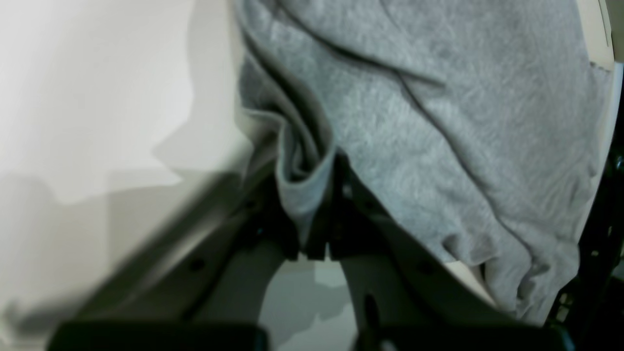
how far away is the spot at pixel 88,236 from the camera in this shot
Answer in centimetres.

9.3

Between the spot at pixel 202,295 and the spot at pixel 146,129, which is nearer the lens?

spot at pixel 202,295

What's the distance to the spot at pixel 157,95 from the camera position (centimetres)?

9.3

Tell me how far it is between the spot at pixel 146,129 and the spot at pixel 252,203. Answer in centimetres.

4.7

